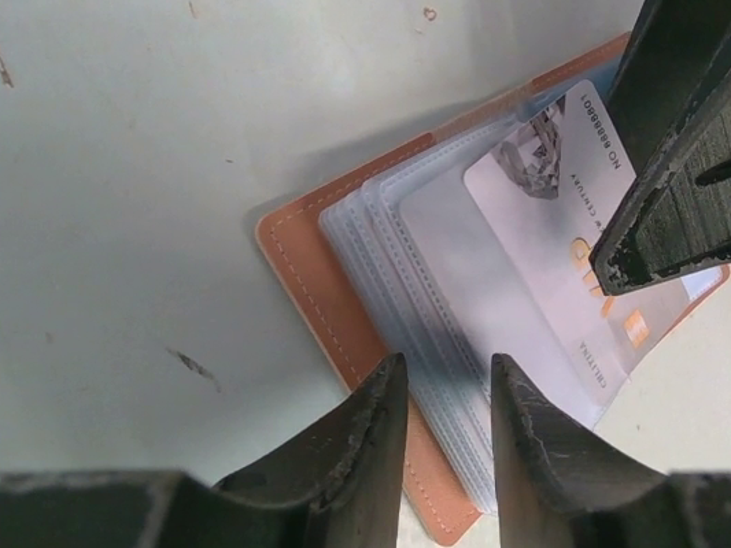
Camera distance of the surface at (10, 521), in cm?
3.5 centimetres.
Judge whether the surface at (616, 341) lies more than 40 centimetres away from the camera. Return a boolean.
False
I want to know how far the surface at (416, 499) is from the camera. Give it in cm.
15.9 centimetres.
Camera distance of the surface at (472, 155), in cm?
15.3 centimetres.
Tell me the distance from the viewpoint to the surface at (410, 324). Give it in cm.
14.8 centimetres.
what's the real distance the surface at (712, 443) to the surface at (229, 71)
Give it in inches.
8.8 inches.
